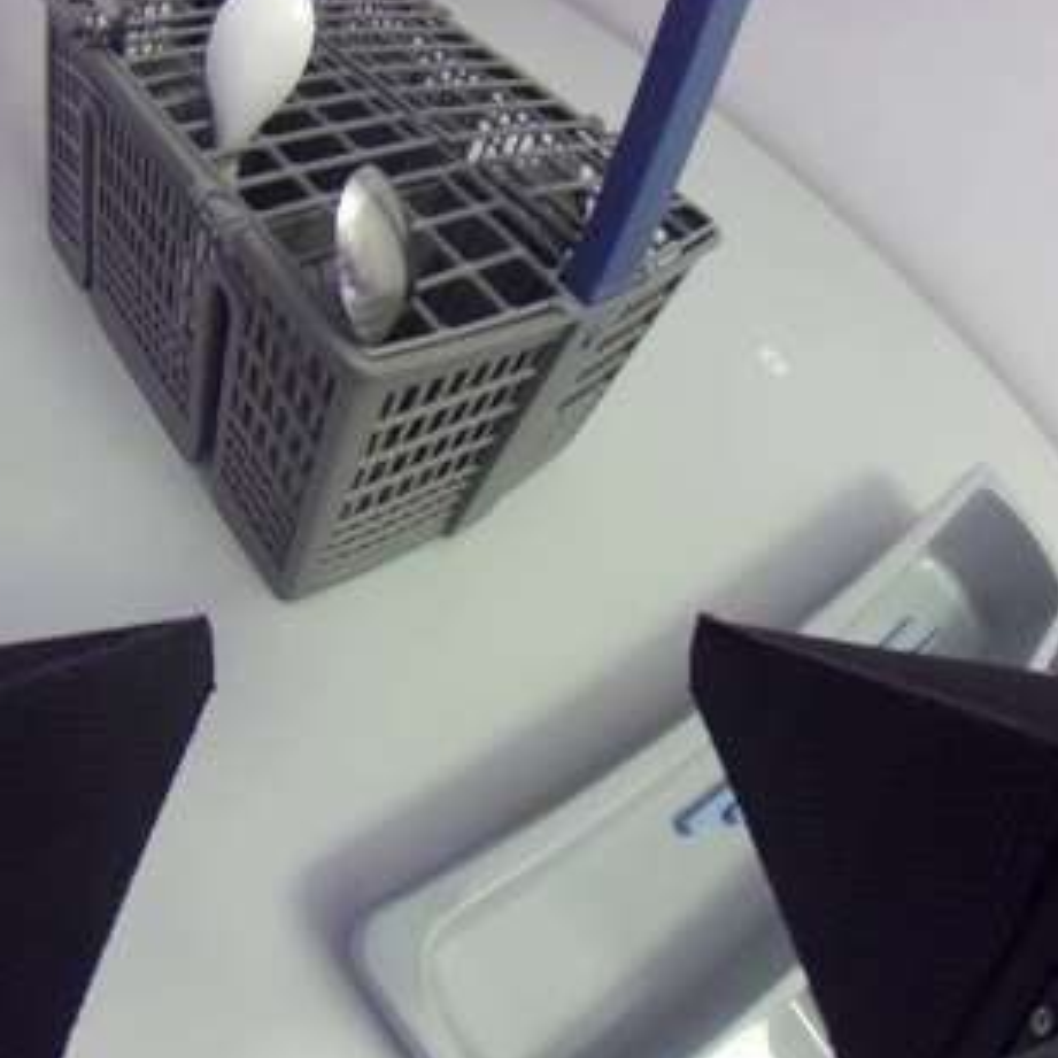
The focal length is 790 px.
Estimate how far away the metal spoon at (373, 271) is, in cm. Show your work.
True size: about 3.4 cm
Endpoints: (373, 167), (373, 339)
Apparent size = 339 - 167 = 172 px
Distance from the camera = focal length * true size / apparent size = 790 * 3.4 / 172 = 15.6 cm
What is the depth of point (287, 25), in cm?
17.0
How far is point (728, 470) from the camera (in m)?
0.352
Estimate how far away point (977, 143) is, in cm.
49.8
